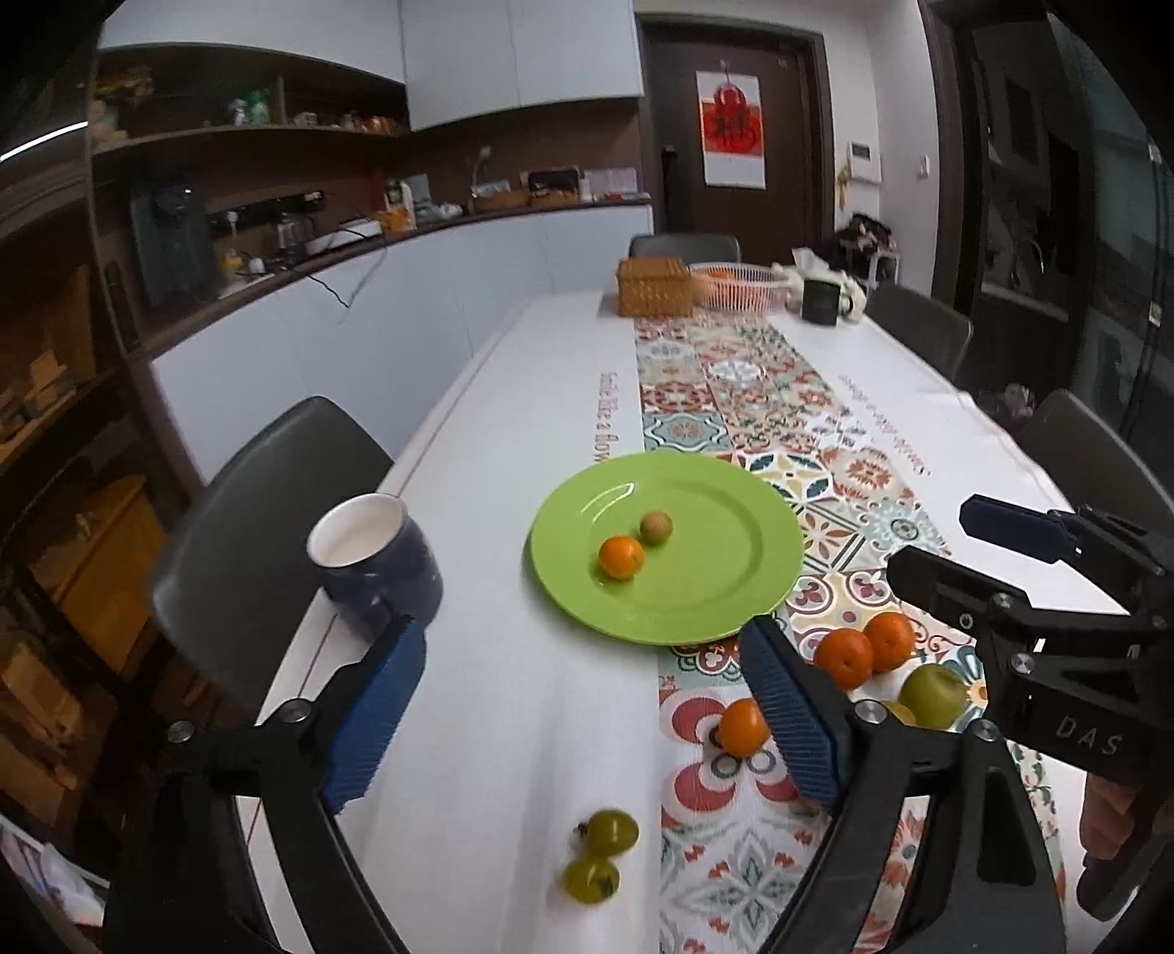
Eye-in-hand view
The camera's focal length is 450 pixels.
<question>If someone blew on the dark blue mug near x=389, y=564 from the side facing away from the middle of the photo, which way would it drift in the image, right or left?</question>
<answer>right</answer>
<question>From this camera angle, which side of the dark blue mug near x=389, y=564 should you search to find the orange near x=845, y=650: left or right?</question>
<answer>right</answer>
